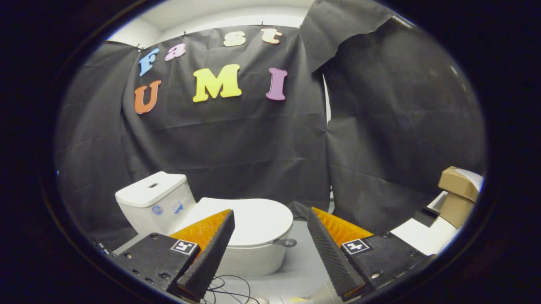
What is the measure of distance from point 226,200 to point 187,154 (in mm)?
664

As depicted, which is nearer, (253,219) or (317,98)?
(253,219)

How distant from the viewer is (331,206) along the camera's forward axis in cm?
100.0

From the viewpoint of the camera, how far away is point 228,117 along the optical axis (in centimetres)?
104.1

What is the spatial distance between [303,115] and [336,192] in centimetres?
66.5

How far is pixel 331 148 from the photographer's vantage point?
902 mm

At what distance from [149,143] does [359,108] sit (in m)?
1.609

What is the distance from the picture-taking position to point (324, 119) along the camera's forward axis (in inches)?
36.98

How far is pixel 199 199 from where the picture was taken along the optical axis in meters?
1.120

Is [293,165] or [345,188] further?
[293,165]

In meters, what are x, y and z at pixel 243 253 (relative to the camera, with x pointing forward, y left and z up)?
(0.360, 0.092, -0.387)

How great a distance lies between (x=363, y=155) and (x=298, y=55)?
40.63 inches

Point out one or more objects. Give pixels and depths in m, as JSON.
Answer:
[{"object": "toilet lid", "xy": [255, 222], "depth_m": 0.480}]

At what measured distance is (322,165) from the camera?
3.291ft

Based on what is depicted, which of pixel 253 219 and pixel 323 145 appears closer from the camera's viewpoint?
pixel 253 219

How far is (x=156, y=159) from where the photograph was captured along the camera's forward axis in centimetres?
100.9

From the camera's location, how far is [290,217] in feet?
1.591

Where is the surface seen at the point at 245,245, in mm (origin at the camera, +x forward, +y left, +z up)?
(361, 81, -334)
